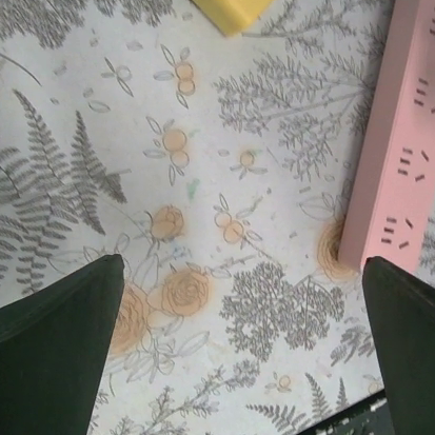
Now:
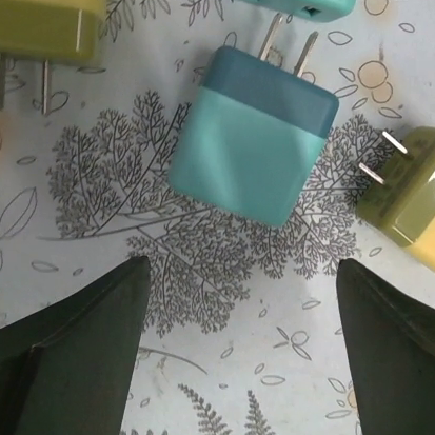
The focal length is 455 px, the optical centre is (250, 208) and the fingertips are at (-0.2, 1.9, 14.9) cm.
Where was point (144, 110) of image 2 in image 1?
out of view
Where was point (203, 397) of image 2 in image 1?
[35, 108]
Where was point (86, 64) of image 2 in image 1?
out of view
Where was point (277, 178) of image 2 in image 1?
out of view
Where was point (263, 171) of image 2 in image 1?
out of view
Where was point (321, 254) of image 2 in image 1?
[144, 6]
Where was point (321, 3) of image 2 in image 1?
out of view
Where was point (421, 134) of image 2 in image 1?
out of view
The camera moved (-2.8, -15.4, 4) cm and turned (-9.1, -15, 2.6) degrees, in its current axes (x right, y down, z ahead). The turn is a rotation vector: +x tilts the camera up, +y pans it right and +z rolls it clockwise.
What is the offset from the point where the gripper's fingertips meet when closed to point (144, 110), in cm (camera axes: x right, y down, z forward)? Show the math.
Match in image 1: out of view, so can't triangulate
Depth by eye ≈ 15.2 cm
Right of the camera = (x - centre x) · depth / focal length = (144 - 250) · 15.2 / 455 = -3.5 cm
Down from the camera = (y - centre y) · depth / focal length = (110 - 208) · 15.2 / 455 = -3.3 cm
From the fingertips = (right, down, depth) - fingertips = (-3.5, -3.3, 15.2) - (-0.2, 1.9, 14.9) = (-3.3, -5.2, 0.3) cm
If I closed now, would that point be between the fingertips? no
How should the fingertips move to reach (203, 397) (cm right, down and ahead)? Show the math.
Match in image 1: (35, 108)
Lens distortion: small
Without the rotation = (35, 108) rotated by (9.1, 15, -2.6) degrees = (156, 48)
Disparity in y = 48 - 397 = -349 px
Pixels from centre = 48 - 208 = -160 px
Depth = (focal length · move down - pixels from centre · move ahead) / disparity = (455 · (-15.4) - (-160) · 4) / (-349) = (-7007 - (-640)) / (-349) = -6367 / (-349) = 18.2 cm
Right of the camera = (x - centre x) · depth / focal length = (203 - 250) · 18.2 / 455 = -1.9 cm
Down from the camera = (y - centre y) · depth / focal length = (397 - 208) · 18.2 / 455 = 7.6 cm
From the fingertips = (right, down, depth) - fingertips = (-1.9, 7.6, 18.2) - (-0.2, 1.9, 14.9) = (-1.7, 5.7, 3.3) cm
If I closed now, would that point be between the fingertips? no
